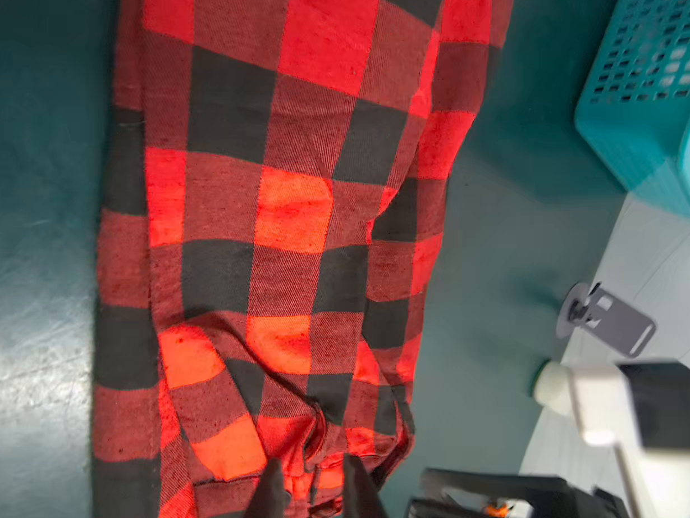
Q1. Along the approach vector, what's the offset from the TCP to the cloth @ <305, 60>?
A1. Around 12.4 cm to go.

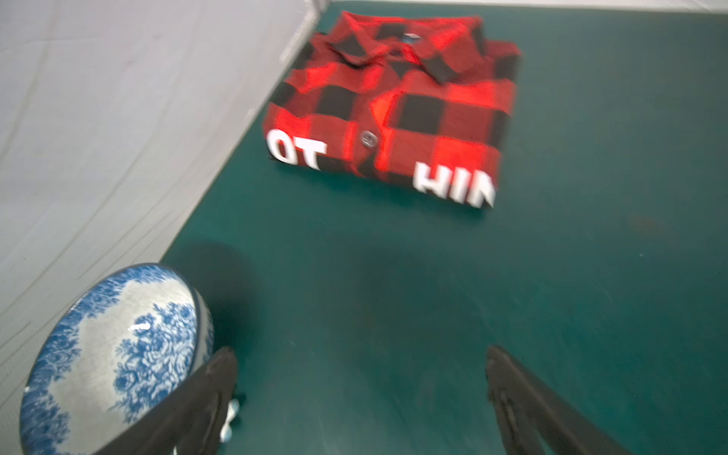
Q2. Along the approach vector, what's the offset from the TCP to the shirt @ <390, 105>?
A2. Around 18.4 cm to go.

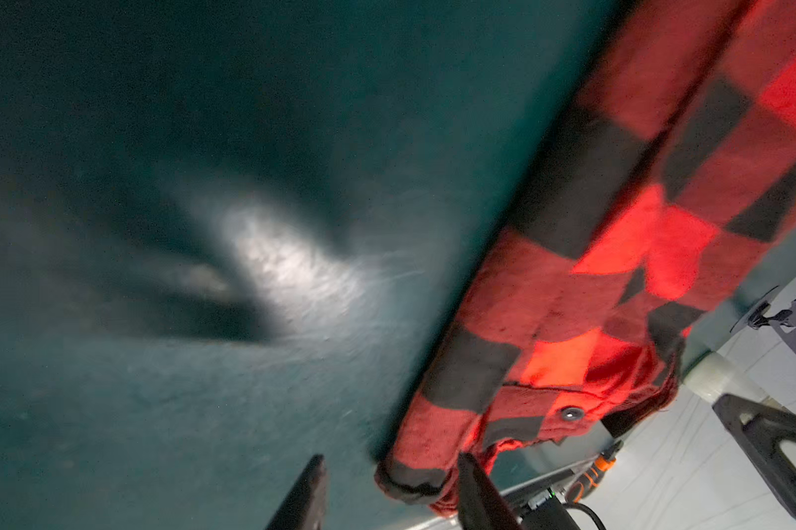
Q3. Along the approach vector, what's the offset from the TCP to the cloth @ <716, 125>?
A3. Around 5.9 cm to go.

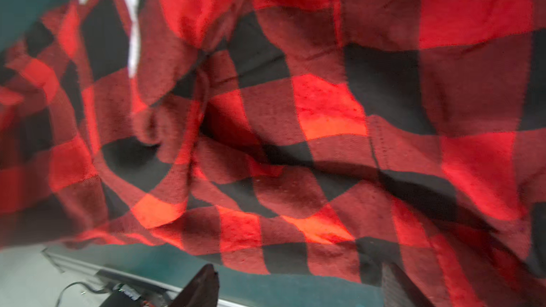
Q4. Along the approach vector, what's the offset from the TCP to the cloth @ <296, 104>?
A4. Around 7.4 cm to go.

